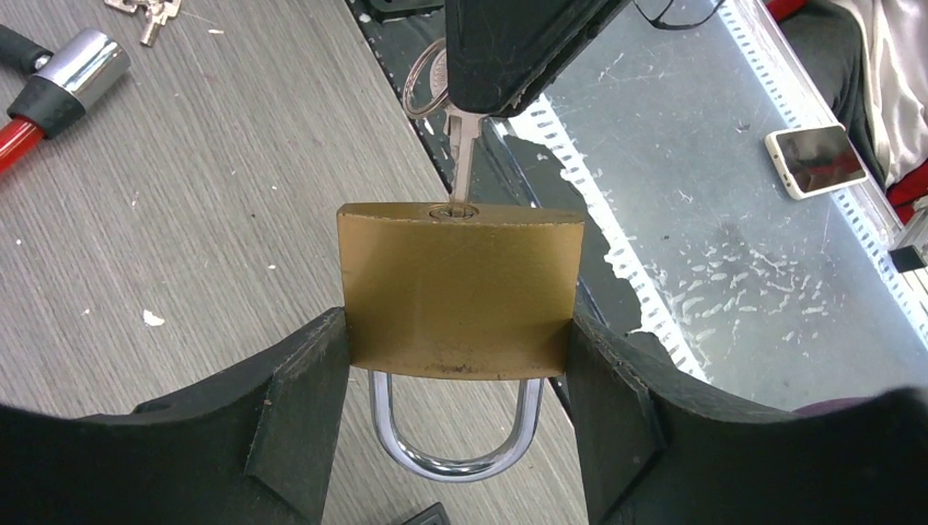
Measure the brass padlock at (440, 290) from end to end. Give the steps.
Actual size: about 6.4 cm
Opposite edges: (344, 288), (575, 294)
Apparent size = sqrt((575 - 344)^2 + (294 - 288)^2) = 231 px
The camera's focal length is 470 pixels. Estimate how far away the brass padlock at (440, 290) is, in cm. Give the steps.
Depth = focal length * actual size / apparent size = 470 * 6.4 / 231 = 13.0 cm
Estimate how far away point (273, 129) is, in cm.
29.2
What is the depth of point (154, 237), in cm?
24.7
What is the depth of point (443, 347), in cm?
13.5
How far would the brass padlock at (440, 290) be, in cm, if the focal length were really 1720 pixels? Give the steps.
Depth = focal length * actual size / apparent size = 1720 * 6.4 / 231 = 47.7 cm
